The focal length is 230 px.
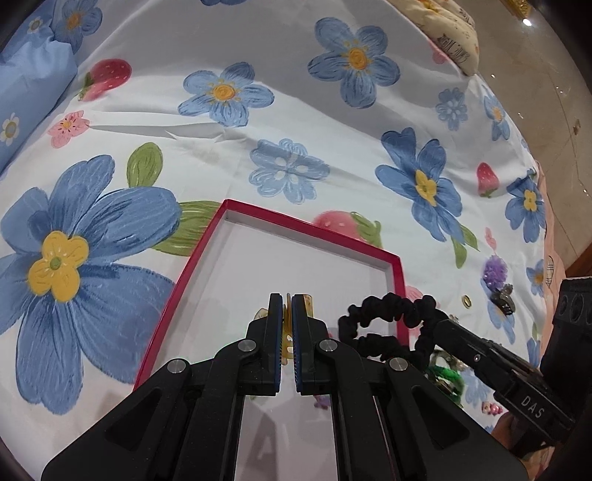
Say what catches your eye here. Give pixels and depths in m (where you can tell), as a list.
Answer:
- dark clip [503,302]
- red-rimmed shallow box [398,281]: 0.234 m
- green tie [446,374]
- black scrunchie [389,307]: 0.151 m
- purple pom-pom [495,268]
- gold ring [466,300]

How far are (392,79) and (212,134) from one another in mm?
337

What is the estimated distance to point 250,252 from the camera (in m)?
0.230

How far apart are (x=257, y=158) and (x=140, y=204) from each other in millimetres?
164

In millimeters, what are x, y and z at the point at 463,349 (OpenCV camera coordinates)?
(114, 68, 101)

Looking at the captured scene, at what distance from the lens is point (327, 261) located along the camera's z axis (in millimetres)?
251

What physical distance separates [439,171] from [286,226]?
0.444 metres

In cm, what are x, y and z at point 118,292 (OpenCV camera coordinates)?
(-14.4, 4.2, 15.4)

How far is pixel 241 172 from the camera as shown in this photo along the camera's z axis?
28.6 cm

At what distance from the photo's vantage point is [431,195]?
0.416m

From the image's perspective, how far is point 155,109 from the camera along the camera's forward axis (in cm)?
25.5

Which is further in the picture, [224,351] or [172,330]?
[172,330]

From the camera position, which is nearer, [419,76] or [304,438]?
[304,438]

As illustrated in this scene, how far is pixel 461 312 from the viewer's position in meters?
0.261

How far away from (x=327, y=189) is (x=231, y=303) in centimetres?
20.5

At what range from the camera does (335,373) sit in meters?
0.067

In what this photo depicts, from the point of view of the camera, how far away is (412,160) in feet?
1.359

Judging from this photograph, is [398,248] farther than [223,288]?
Yes
